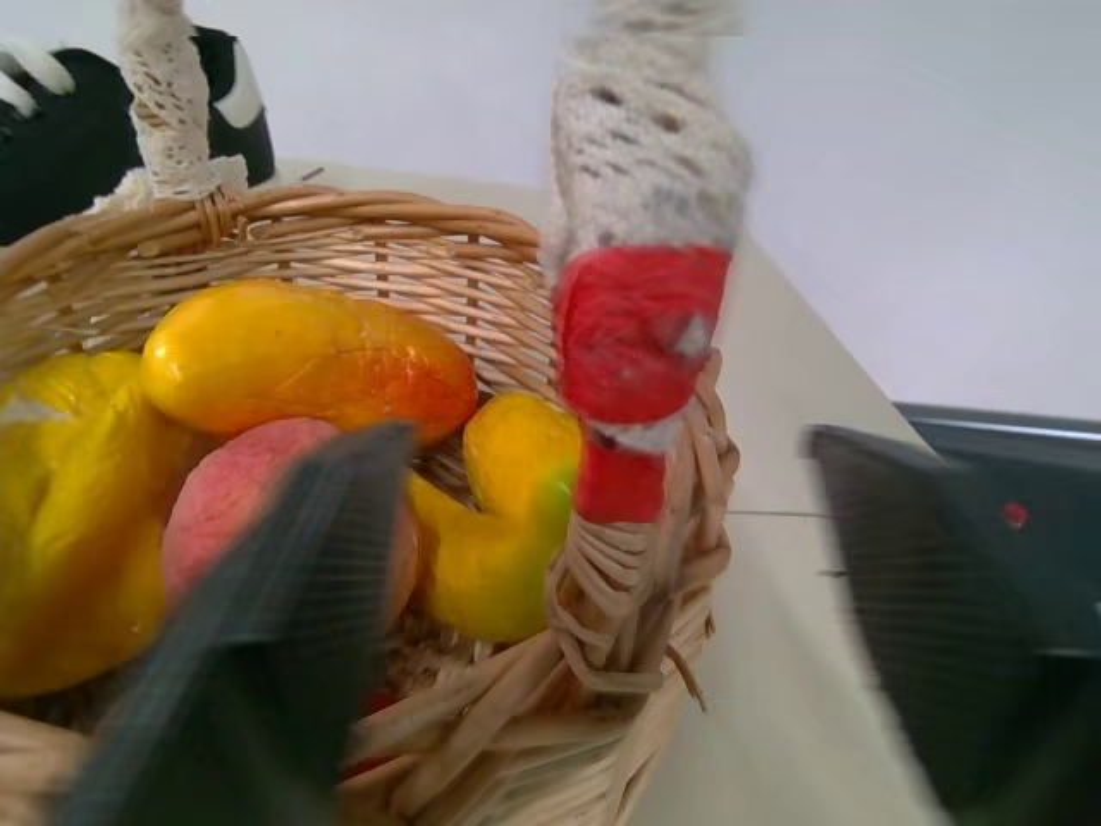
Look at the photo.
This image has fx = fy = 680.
Tell me the distance from the viewpoint to the lemon located at (69,518). Report lengths in millimetres. Answer in JSON.
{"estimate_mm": 161}
Hey, how wide's the mango located at (307,357), in millimetres? Answer in JSON.
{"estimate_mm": 39}
how far between the lemon located at (69,518) and the banana located at (501,518)
Report lengths in millimetres. Answer in JSON.
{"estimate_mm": 106}
Can u tell how long the mango located at (307,357) is
Report lengths in millimetres. Answer in JSON.
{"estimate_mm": 97}
Estimate the distance from the camera to the mango located at (307,357). Report lengths in millimetres. Answer in JSON.
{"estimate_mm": 190}
